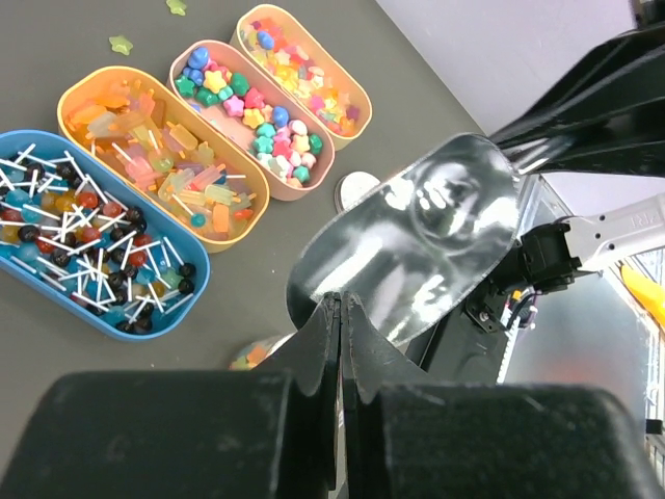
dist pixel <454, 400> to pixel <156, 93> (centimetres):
42.6
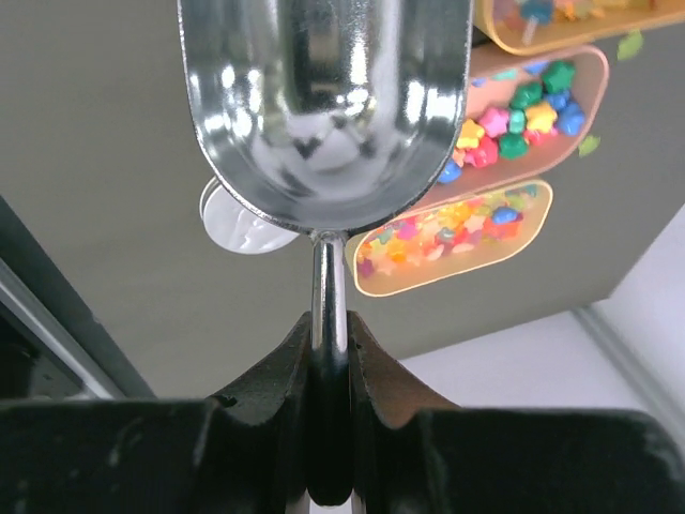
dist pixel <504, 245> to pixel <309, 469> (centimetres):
37.8
